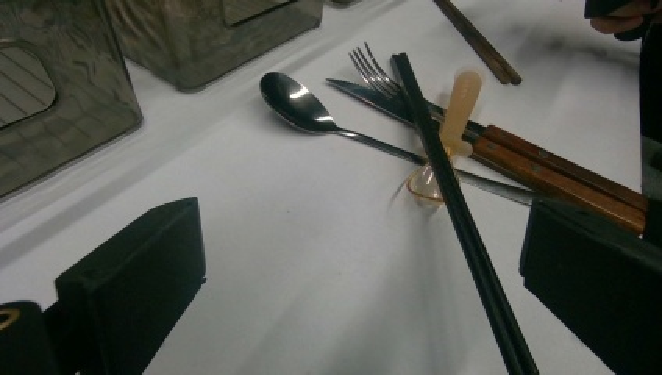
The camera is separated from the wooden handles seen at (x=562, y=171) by 0.200 meters.
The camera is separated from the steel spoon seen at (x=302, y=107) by 0.202 meters.
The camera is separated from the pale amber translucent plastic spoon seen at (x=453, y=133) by 0.201 meters.
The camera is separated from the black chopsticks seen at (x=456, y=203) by 0.156 meters.
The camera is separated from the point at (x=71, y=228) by 0.147 meters.
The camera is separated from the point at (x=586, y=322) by 0.070 meters.
